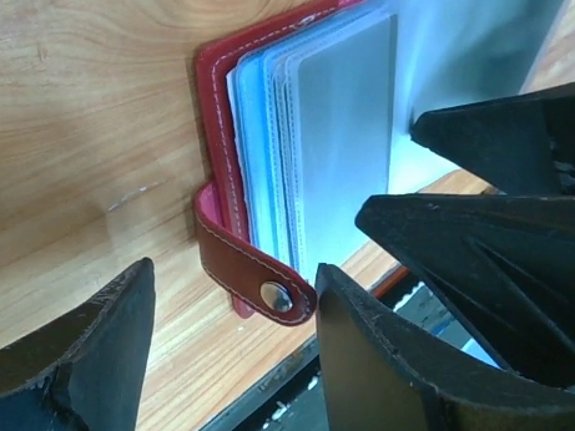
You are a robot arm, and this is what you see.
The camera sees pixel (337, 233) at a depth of 21.2 cm.
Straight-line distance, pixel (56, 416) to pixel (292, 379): 21.8 cm.
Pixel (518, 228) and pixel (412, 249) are 3.5 cm apart.
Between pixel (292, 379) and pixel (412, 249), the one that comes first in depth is pixel (412, 249).
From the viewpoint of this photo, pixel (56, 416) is 6.4 cm away.
